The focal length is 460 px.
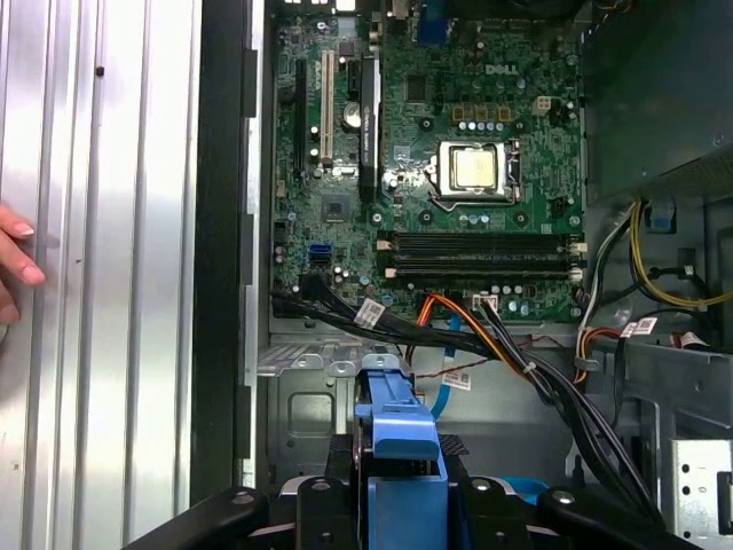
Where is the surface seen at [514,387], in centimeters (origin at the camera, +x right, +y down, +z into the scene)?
(12.5, 8.8, 37.5)

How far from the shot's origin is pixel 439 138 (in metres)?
0.36

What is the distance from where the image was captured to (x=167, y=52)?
383 mm

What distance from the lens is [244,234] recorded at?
20.4cm

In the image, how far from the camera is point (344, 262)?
1.174 ft

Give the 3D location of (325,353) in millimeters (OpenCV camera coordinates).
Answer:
(-21, 40, 250)

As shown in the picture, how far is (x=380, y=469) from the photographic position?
0.375 ft

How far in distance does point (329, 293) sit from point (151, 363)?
0.18 meters

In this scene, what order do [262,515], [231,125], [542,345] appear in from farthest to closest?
[542,345] > [231,125] > [262,515]

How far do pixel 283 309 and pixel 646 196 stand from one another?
0.29 meters

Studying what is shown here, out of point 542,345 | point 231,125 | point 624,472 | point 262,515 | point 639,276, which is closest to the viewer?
point 262,515

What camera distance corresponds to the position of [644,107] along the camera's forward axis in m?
0.30

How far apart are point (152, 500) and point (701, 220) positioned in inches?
19.96

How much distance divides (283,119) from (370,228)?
0.368ft

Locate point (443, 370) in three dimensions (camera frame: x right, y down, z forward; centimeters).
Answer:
(5.5, 6.1, 31.3)

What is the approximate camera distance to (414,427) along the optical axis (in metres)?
0.11

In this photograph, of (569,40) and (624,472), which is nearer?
(624,472)

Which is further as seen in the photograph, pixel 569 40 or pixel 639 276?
pixel 569 40

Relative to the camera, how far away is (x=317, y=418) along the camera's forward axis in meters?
0.37

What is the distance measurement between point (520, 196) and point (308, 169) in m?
0.17

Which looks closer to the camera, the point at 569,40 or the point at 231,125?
the point at 231,125

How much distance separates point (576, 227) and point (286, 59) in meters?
0.27

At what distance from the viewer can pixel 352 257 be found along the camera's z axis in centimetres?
35.8
